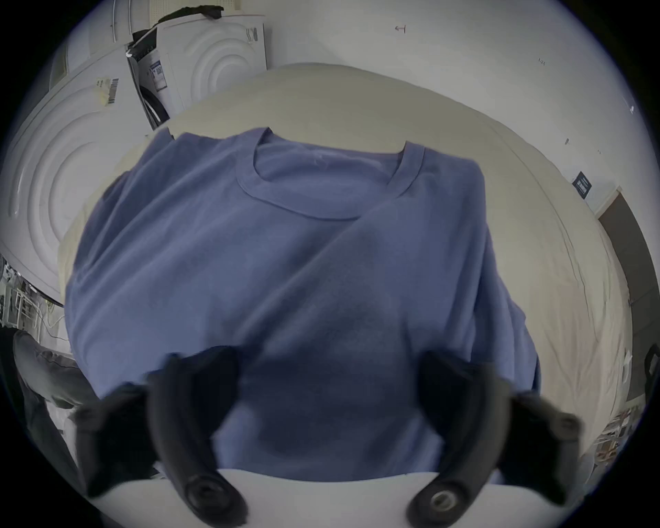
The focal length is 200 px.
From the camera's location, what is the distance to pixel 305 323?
10.0 centimetres

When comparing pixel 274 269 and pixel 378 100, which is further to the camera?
pixel 378 100

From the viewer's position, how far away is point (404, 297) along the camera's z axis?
0.106 meters

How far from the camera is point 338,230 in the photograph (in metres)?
0.129

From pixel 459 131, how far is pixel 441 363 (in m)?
0.380

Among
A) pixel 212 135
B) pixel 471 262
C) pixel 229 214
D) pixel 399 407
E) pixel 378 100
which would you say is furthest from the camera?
pixel 378 100

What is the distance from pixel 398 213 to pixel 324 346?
9.4 cm

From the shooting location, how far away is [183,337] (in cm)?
9.8

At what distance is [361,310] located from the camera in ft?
0.332

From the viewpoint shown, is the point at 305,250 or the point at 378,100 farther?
the point at 378,100

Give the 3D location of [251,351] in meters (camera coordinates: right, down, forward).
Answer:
(-0.044, 0.048, 0.096)

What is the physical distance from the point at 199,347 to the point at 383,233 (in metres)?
0.135

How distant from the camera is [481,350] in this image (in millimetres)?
96

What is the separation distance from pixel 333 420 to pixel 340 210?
0.433ft

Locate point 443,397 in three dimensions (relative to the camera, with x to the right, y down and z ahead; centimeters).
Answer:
(5.0, 5.9, 6.4)

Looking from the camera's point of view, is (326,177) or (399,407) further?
(326,177)

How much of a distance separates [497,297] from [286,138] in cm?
24.7

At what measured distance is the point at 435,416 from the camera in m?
0.064

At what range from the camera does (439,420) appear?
0.060 m

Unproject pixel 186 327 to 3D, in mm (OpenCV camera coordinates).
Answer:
(-94, 41, 101)

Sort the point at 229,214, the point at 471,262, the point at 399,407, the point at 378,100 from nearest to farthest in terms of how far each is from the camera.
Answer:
the point at 399,407 < the point at 471,262 < the point at 229,214 < the point at 378,100

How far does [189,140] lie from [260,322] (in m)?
0.228

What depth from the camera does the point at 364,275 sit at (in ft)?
0.352
